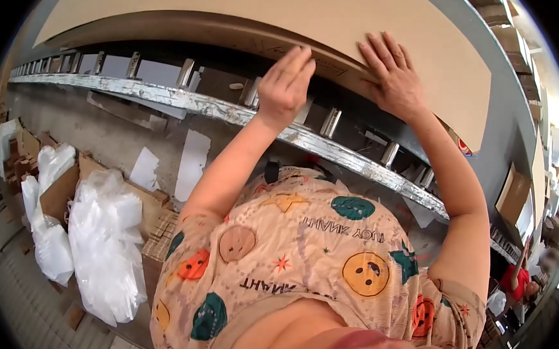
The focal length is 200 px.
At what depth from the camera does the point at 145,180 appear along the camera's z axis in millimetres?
1336

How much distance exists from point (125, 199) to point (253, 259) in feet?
4.896

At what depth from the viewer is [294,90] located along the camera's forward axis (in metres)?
0.263

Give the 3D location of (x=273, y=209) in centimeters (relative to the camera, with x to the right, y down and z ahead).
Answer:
(-0.7, 3.9, 21.7)

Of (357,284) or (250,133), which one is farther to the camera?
(250,133)

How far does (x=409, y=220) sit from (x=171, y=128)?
213.6 cm

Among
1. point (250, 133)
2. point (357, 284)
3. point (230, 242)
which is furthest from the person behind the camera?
point (250, 133)

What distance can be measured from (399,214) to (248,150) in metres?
1.692

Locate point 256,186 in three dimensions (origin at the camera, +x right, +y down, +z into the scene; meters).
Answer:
(-0.055, 0.028, 0.460)

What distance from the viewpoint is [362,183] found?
1400mm

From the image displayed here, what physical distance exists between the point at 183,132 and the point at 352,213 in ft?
4.194

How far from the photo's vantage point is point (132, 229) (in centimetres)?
121.6

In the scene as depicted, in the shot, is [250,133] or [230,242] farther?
[250,133]

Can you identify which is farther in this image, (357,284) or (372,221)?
(372,221)

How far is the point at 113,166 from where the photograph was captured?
130.8 centimetres

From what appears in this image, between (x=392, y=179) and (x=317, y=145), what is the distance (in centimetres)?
25.5

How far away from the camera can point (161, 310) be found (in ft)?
0.438

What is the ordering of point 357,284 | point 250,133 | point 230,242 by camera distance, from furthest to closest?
1. point 250,133
2. point 230,242
3. point 357,284

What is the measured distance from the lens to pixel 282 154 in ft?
4.159

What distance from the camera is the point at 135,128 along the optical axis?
1.182m

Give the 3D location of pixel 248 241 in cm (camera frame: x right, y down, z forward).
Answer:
(-3.2, 6.7, 19.0)

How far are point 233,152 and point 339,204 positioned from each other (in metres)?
0.184

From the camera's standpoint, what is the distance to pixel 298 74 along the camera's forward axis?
0.855 feet
